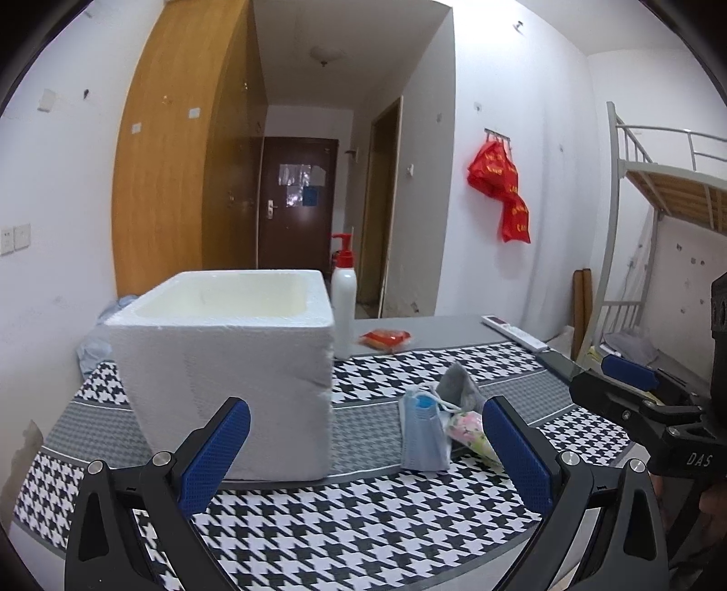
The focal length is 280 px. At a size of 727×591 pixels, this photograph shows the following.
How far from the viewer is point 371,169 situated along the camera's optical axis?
8.512 ft

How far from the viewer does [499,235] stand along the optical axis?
150.5 cm

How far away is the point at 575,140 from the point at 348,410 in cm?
249.9

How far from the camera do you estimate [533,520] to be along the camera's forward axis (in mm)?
176

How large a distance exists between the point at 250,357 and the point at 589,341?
162.8 cm

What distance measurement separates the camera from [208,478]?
6.9 cm

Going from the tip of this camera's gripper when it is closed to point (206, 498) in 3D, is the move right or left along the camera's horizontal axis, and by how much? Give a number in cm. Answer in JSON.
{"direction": "left", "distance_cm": 5.1}

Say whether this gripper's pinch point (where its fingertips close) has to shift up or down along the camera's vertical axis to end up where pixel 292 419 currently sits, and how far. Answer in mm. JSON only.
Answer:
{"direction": "down", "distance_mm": 43}

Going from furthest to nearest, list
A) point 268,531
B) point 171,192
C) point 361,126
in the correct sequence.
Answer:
point 361,126
point 171,192
point 268,531

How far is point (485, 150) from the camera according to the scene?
123.7cm

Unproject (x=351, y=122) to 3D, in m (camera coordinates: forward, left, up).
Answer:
(3.296, 0.197, 2.758)

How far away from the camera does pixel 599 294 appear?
1.084m

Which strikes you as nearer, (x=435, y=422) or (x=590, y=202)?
(x=435, y=422)

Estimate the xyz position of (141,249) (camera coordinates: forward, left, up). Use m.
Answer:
(1.101, 1.189, 0.352)

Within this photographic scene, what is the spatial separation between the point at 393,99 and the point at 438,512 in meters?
2.744

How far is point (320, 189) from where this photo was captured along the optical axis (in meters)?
3.555

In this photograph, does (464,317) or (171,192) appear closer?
(464,317)

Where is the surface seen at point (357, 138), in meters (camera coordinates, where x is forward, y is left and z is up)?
(3.081, 0.108, 2.285)

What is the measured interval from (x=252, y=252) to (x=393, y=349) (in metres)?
3.233

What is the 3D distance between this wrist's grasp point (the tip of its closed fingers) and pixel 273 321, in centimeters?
7.9

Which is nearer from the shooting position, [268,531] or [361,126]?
[268,531]

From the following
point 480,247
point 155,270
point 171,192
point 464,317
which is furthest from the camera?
point 480,247

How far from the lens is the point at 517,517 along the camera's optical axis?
0.184 metres

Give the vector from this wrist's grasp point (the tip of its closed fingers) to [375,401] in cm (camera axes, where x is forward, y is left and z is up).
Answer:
(22.7, -1.4, -7.8)

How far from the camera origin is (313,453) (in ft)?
0.703

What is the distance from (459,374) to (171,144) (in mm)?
1576

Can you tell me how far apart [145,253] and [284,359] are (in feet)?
4.919
